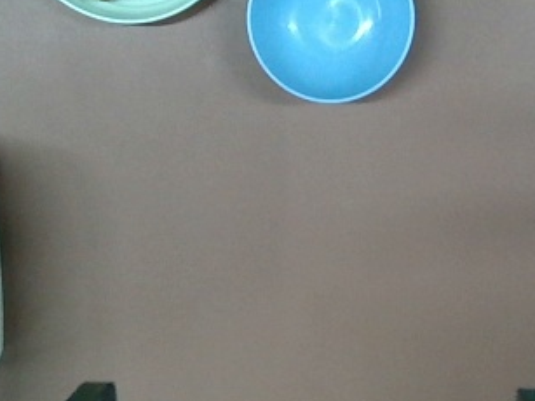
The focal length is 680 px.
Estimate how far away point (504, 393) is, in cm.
67.2
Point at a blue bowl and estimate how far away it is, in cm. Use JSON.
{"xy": [331, 9], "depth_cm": 58.4}
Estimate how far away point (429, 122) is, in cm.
61.8
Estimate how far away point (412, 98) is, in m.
0.613
